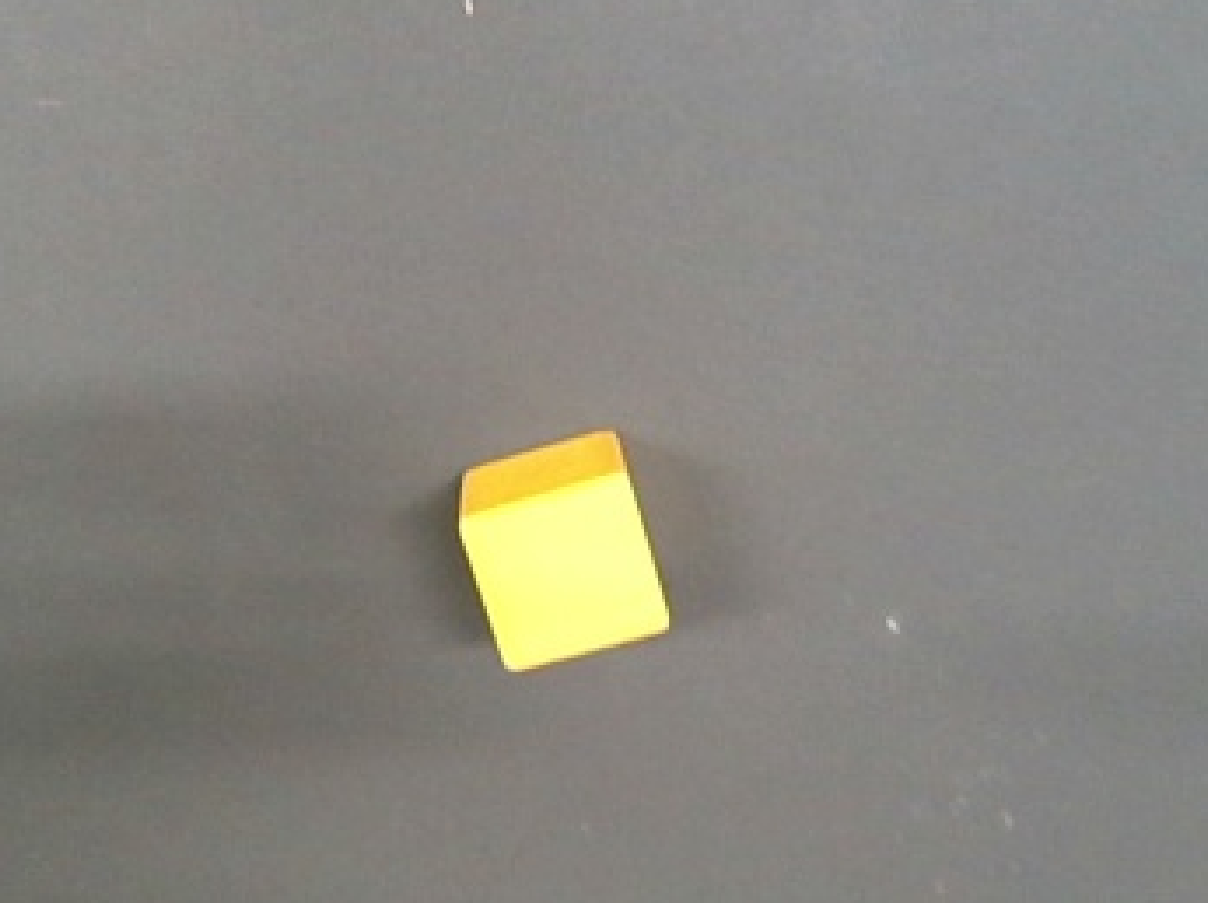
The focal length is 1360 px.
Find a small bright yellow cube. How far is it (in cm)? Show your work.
Pixel: (551, 519)
Edge pixels: (530, 453), (588, 652)
Apparent size = √((588 - 530)² + (652 - 453)²) = 207 px
Real size ≈ 6.3 cm
Distance = focal length × real size / apparent size = 1360 × 6.3 / 207 = 41.4 cm
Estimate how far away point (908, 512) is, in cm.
43.4
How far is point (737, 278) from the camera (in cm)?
41.2
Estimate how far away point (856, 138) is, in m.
0.397
